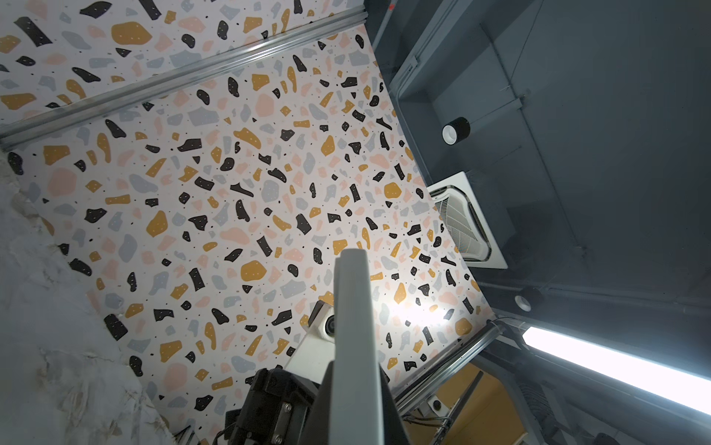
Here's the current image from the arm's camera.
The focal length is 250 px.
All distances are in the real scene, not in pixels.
> Any idea how far the spot at (x=594, y=190) is from the spot at (x=649, y=39)? Say it as you would aloud.
One thousand one millimetres.
> Tell me the distance from the camera to the spot at (x=159, y=351). Say it as you would aloud.
Six hundred fifteen millimetres.
> Note to self: check how much farther the spot at (x=556, y=134) is from the camera than the spot at (x=53, y=75). Say it as you would aloud.
One thousand six hundred eighty millimetres.
